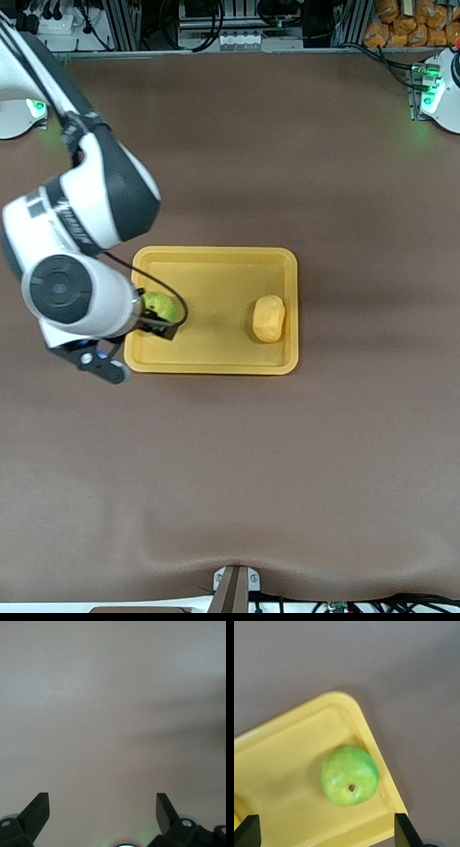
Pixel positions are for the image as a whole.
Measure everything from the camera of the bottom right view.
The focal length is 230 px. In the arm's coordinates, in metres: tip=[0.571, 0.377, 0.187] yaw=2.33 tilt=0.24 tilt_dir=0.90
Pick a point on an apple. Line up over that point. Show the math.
Apple: pixel (349, 776)
Spot straight below the gripper: (329, 732)
Error right in the image ≈ 0.026 m
Error up in the image ≈ -0.045 m
Image right, in the arm's axes = (cos(yaw), sin(yaw)) = (cos(2.33), sin(2.33)) = (-0.688, 0.725)
Image up, in the arm's axes = (-sin(yaw), cos(yaw)) = (-0.725, -0.688)
Move = error right × image right + error up × image up = 0.026 × (-0.688, 0.725) + (-0.045) × (-0.725, -0.688) = (0.015, 0.050) m
New position = tip + move = (0.571, 0.377) + (0.015, 0.050) = (0.586, 0.427) m
Length of the move = √(0.015² + 0.050²) = 0.052 m
Lined up already (within 0.02 m)? 0.052 ≥ 0.02, so no
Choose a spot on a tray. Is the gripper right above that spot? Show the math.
Tray: pixel (270, 764)
Spot straight below the gripper: (329, 732)
Error right in the image ≈ -0.091 m
Error up in the image ≈ -0.048 m
Image right, in the arm's axes = (cos(yaw), sin(yaw)) = (cos(2.33), sin(2.33)) = (-0.688, 0.725)
Image up, in the arm's axes = (-sin(yaw), cos(yaw)) = (-0.725, -0.688)
Move = error right × image right + error up × image up = -0.091 × (-0.688, 0.725) + (-0.048) × (-0.725, -0.688) = (0.097, -0.033) m
New position = tip + move = (0.571, 0.377) + (0.097, -0.033) = (0.668, 0.344) m
Length of the move = √(0.097² + (-0.033)²) = 0.102 m
Lined up (within 0.02 m)? 0.102 ≥ 0.02, so no
